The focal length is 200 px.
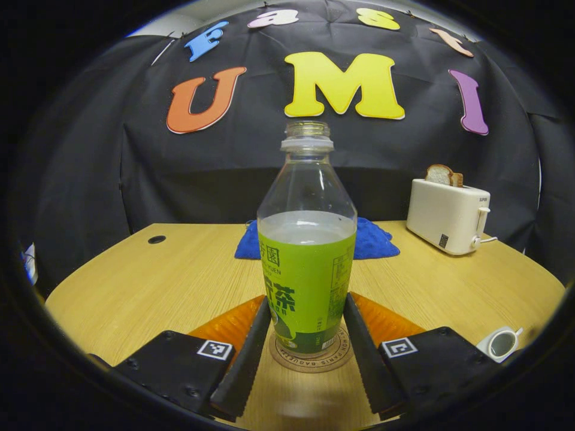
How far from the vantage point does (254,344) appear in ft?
0.26

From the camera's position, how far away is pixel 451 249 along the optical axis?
27.4cm

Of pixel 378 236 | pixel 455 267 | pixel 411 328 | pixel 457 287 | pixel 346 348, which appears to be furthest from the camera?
pixel 378 236

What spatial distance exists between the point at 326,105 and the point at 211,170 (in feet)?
1.24

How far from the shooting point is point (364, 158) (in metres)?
0.44

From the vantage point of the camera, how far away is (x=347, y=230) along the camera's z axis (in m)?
0.09

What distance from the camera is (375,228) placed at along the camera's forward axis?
0.41 metres

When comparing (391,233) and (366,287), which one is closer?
(366,287)

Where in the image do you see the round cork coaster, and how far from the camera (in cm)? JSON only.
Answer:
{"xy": [311, 361], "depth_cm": 11.4}

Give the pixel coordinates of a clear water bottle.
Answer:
[306,270]

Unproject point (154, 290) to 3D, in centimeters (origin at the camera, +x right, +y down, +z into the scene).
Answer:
(-21.4, 12.9, 22.6)

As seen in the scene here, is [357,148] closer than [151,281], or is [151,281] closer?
[151,281]

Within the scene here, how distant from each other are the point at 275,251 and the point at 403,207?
0.51m

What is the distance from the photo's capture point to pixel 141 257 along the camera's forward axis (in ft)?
1.07

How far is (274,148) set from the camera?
0.47 meters

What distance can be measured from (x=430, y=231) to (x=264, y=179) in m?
0.44

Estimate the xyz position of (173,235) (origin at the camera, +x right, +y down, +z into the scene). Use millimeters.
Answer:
(-315, 60, 457)

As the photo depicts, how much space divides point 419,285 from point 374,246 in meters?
0.14

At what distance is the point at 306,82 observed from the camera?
413mm
